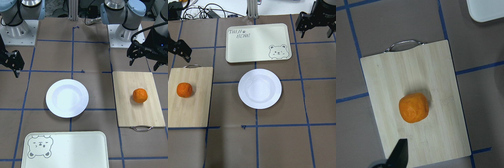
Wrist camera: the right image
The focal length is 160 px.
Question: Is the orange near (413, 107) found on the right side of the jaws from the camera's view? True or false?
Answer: false

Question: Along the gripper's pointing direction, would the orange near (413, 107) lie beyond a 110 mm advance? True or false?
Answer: true

